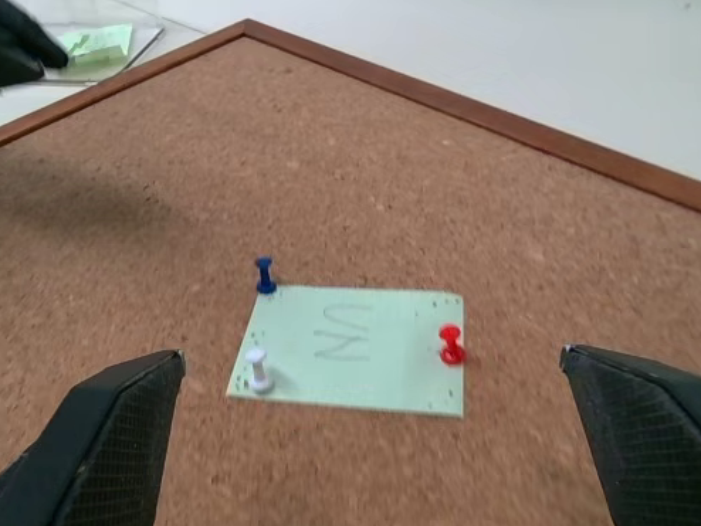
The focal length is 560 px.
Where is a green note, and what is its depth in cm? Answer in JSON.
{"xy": [351, 348], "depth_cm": 18.9}
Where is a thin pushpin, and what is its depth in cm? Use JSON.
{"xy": [453, 355], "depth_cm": 18.2}
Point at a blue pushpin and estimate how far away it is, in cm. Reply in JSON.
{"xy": [266, 287], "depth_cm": 20.9}
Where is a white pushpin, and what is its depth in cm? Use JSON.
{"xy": [260, 383], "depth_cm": 17.9}
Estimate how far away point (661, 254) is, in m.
0.21
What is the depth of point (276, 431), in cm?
17.1
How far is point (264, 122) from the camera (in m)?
0.29
